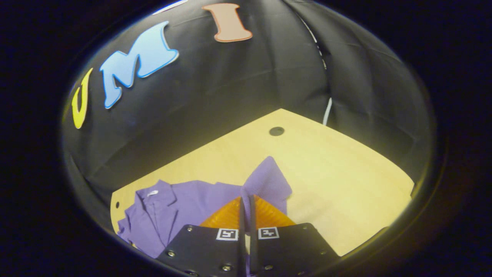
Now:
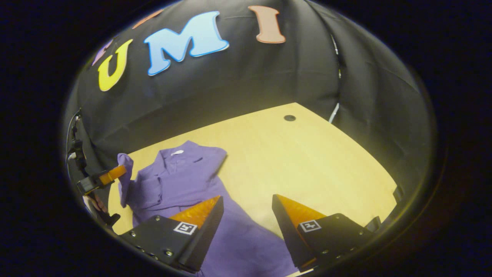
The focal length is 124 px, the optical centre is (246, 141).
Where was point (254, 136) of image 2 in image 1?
[234, 166]
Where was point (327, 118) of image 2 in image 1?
[321, 120]
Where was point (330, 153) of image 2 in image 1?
[339, 174]
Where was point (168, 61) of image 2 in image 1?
[119, 89]
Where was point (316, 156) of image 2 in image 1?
[321, 182]
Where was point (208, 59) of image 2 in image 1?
[160, 76]
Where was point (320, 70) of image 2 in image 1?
[301, 64]
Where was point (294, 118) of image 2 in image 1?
[282, 130]
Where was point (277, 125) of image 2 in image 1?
[263, 144]
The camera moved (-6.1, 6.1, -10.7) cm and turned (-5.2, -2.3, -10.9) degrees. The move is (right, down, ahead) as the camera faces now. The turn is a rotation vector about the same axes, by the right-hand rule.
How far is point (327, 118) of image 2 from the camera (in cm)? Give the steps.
In image 1: (321, 120)
Lens distortion: too large to triangulate
Depth ≈ 66.0 cm
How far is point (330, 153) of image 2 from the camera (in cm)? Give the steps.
In image 1: (339, 174)
Lens distortion: too large to triangulate
Depth ≈ 32.4 cm
